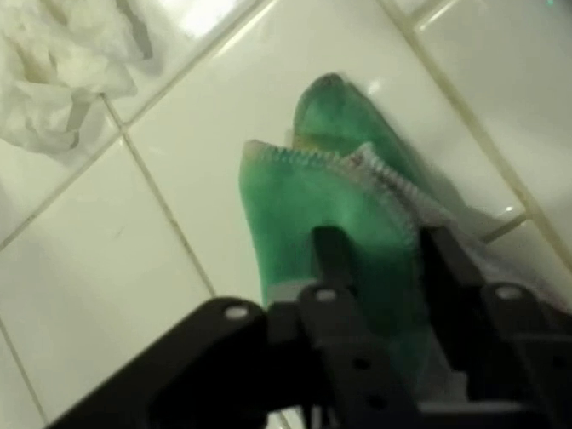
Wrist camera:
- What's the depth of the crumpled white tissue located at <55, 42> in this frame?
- 25.4 cm.
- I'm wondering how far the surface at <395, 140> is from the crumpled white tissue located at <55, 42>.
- 15.0 cm.
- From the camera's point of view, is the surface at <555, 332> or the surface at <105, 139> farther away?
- The surface at <105, 139>.
